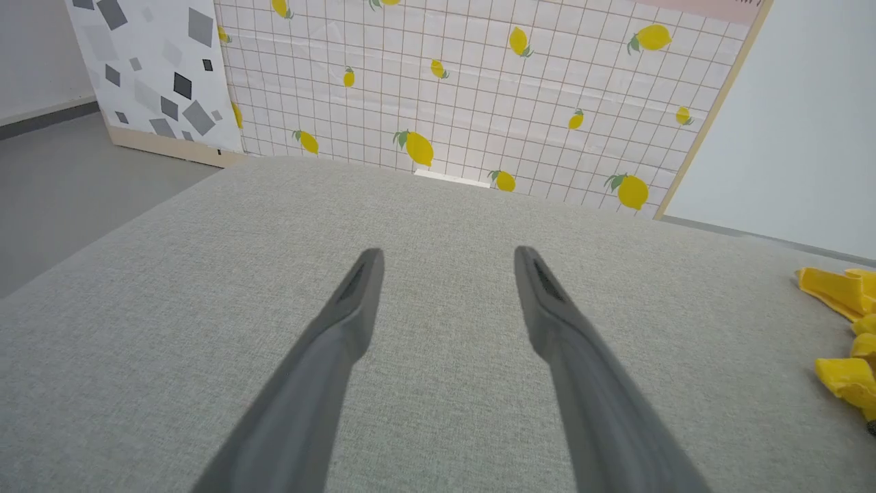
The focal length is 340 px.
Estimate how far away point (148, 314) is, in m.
0.21
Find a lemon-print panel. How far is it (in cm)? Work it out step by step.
Pixel: (479, 90)
Opposite edges: (239, 108), (717, 108)
Span in pixels = 717 - 239 = 478 px
Actual span ≈ 123.8 cm
Depth = focal length × actual span / span in pixels = 340 × 123.8 / 478 = 88.1 cm
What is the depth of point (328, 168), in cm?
42.9
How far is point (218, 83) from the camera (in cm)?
93.7
